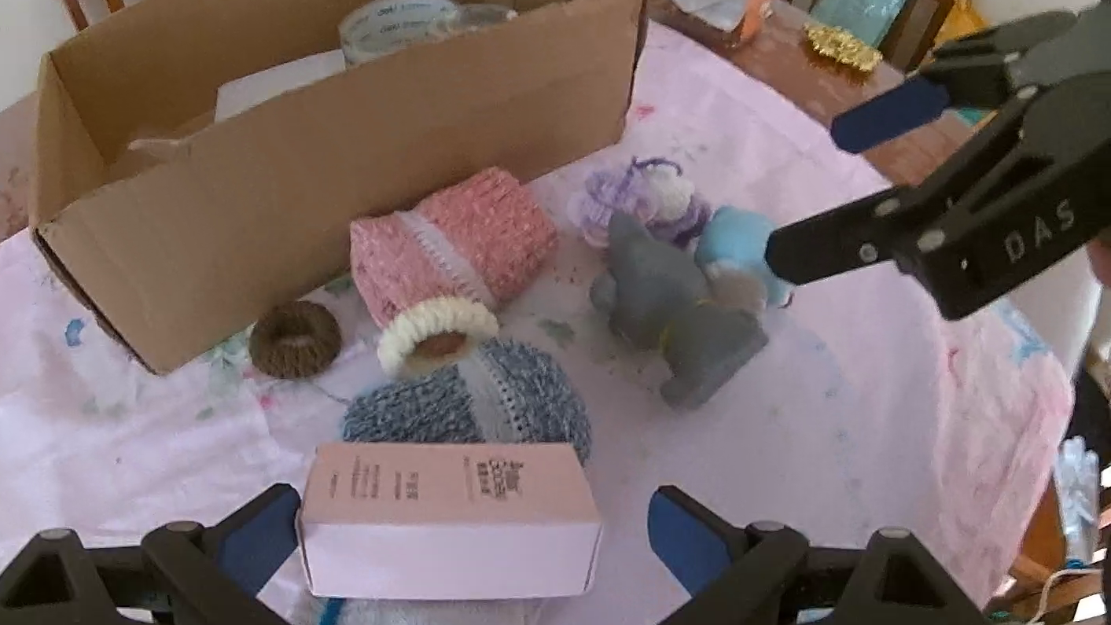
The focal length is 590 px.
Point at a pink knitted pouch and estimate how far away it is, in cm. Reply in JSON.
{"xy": [480, 237], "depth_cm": 24.0}
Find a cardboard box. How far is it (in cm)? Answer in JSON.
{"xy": [182, 248], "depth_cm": 20.6}
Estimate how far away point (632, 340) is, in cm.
22.4
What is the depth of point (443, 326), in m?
0.22
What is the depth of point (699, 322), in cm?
20.4
